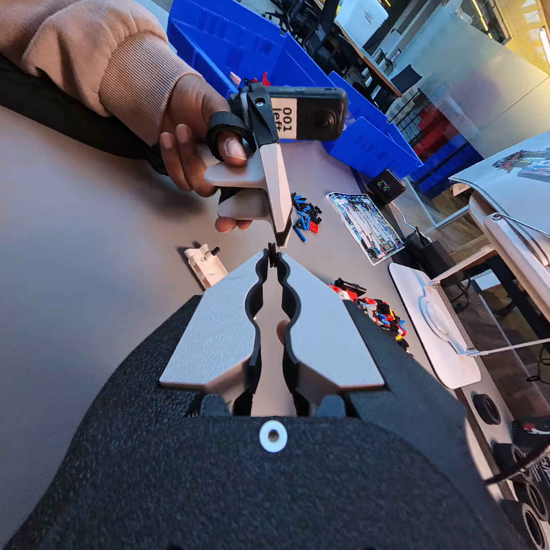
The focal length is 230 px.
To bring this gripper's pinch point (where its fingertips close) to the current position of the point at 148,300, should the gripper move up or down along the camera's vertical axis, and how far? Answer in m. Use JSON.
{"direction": "down", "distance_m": 0.035}

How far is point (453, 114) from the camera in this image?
3.823 metres

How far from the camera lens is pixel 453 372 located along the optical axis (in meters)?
0.376

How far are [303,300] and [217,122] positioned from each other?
153 mm

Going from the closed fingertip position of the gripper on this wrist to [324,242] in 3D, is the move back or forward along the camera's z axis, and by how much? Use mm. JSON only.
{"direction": "forward", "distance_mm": 212}

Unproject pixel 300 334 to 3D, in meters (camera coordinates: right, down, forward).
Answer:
(0.009, 0.020, 0.079)

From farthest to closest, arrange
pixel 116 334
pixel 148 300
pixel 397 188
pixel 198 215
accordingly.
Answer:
pixel 397 188 > pixel 198 215 > pixel 148 300 > pixel 116 334

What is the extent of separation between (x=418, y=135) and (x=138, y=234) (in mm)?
5688

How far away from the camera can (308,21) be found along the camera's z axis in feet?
11.118

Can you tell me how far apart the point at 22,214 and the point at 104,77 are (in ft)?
0.454

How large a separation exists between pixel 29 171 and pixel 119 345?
0.516 feet

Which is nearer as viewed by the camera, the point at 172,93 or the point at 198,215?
the point at 172,93

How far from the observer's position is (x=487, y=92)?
3.464 metres

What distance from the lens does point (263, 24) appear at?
17.50 inches

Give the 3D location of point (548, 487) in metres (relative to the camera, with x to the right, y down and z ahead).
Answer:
(0.390, 0.303, 0.329)

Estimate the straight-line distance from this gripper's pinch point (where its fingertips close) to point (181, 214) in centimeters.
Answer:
14.0

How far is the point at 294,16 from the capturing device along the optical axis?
3.381 m

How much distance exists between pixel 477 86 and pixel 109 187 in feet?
18.033

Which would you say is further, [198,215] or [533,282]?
[533,282]

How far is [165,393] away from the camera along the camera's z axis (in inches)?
2.42

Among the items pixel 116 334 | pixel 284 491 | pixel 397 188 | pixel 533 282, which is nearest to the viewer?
pixel 284 491

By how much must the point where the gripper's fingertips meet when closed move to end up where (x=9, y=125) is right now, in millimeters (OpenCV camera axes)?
(-219, -109, 38)

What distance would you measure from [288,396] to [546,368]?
4.388 m

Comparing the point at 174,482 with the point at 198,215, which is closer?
the point at 174,482

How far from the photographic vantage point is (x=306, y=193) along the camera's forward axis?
0.410m

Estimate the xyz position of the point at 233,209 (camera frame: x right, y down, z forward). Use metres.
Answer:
(-0.036, -0.057, 0.202)

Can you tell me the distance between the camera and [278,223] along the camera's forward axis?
0.154 meters
